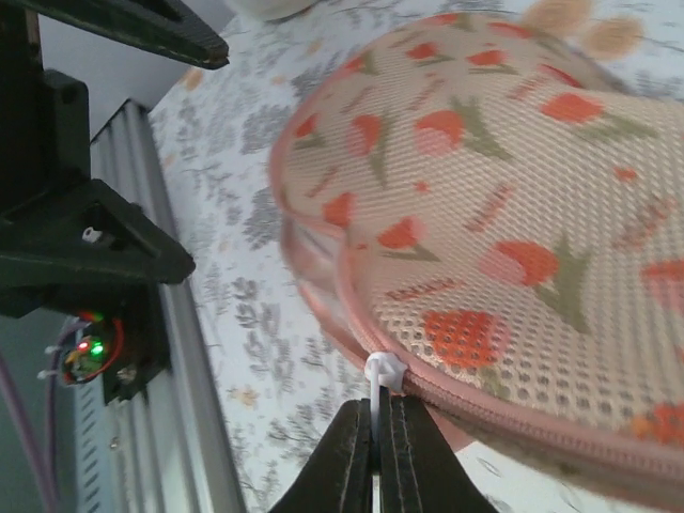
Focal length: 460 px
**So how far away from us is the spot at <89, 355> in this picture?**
The depth of the spot at <89, 355> is 388 millimeters.

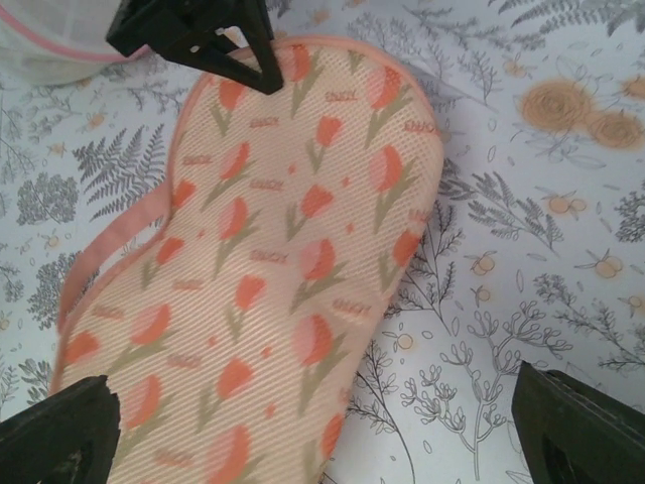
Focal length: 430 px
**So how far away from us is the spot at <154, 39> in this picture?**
The depth of the spot at <154, 39> is 233 millimeters.

